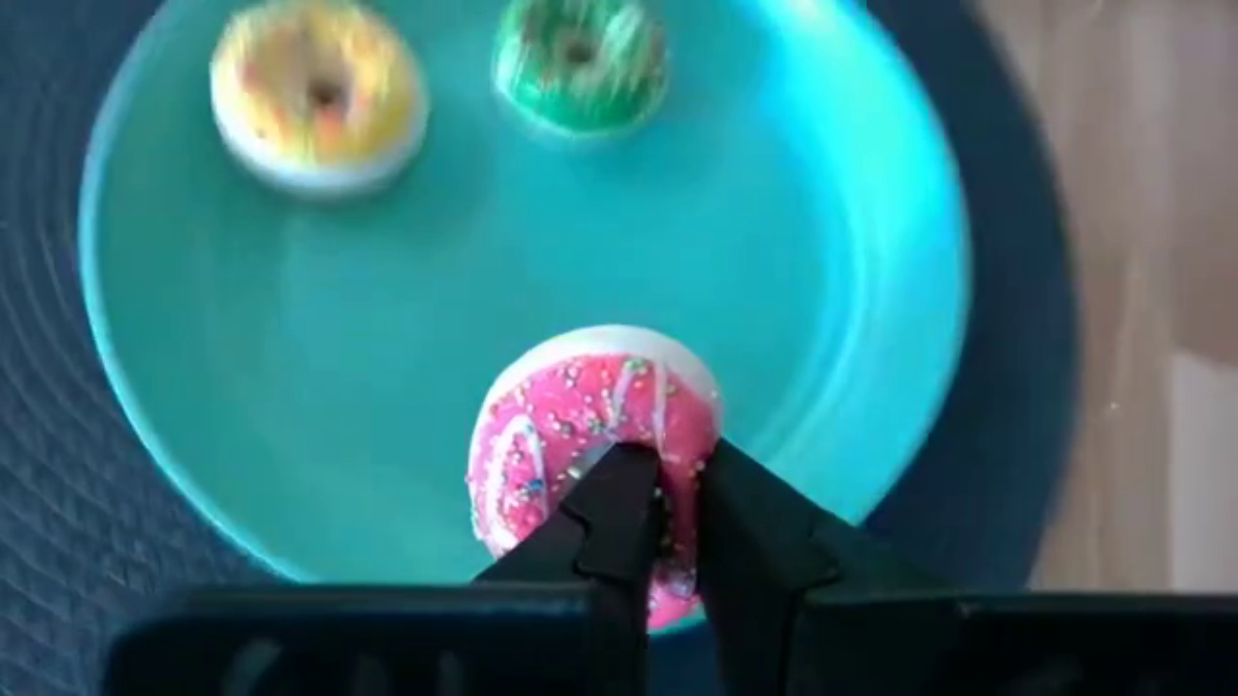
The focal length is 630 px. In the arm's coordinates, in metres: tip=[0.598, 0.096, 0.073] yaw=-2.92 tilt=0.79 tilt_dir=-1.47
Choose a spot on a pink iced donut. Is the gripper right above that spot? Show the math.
Pink iced donut: at (581, 435)
Going straight down, the gripper lands at: (682, 462)
Offset right in the image ~ -0.019 m
Offset up in the image ~ -0.001 m
Image right, in the arm's axes = (cos(yaw), sin(yaw)) = (cos(-2.92), sin(-2.92)) = (-0.976, -0.220)
Image up, in the arm's axes = (-sin(yaw), cos(yaw)) = (0.220, -0.976)
Move = offset right * image right + offset up * image up = -0.019 * (-0.976, -0.220) + (-0.001) * (0.220, -0.976) = (0.018, 0.005) m
New position = tip + move = (0.598, 0.096) + (0.018, 0.005) = (0.616, 0.101) m
Length of the move = sqrt(0.018**2 + 0.005**2) = 0.019 m
Lined up (within 0.02 m)? 0.019 < 0.02, so yes
